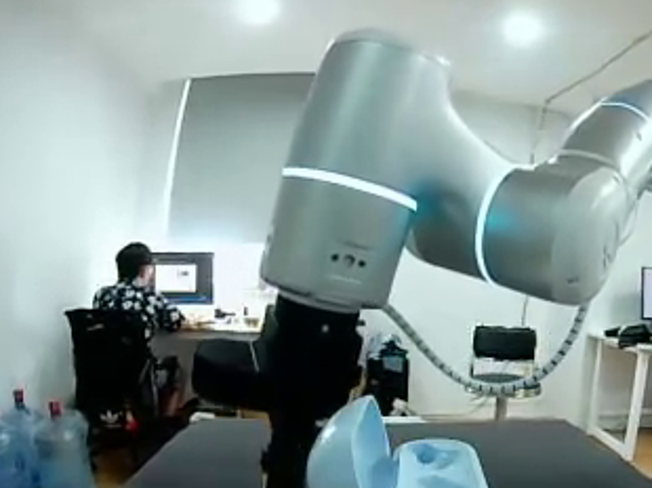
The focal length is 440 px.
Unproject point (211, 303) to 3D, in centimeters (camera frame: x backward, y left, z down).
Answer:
(-278.3, 74.5, 35.2)

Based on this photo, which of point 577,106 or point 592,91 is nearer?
point 592,91

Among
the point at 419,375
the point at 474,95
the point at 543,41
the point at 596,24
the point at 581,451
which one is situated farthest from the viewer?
the point at 474,95

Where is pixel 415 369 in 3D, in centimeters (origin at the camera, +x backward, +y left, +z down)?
(-282.1, -58.7, 83.0)

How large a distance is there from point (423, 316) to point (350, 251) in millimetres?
2715

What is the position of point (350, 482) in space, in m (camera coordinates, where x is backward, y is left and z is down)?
(-0.093, -0.004, 0.055)

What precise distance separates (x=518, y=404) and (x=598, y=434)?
60.7 cm

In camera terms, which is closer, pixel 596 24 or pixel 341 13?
pixel 596 24

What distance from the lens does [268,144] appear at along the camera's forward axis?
311.6 cm

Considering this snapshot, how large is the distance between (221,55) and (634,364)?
359.9 centimetres

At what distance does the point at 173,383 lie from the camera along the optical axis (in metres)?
2.18

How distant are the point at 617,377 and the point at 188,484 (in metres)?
3.00

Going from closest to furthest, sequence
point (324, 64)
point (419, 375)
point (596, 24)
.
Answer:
point (324, 64) < point (596, 24) < point (419, 375)

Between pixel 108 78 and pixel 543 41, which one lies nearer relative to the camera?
pixel 543 41

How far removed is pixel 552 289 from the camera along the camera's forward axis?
10.17 inches

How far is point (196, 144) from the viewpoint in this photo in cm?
315.6

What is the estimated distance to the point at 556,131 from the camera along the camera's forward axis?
9.824 feet

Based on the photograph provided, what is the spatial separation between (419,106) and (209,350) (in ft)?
0.71

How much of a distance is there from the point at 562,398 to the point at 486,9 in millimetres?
2531

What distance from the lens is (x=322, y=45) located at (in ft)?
8.90

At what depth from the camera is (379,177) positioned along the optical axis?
0.893 feet

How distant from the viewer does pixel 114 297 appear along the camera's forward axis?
82.88 inches

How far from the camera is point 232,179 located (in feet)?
10.17
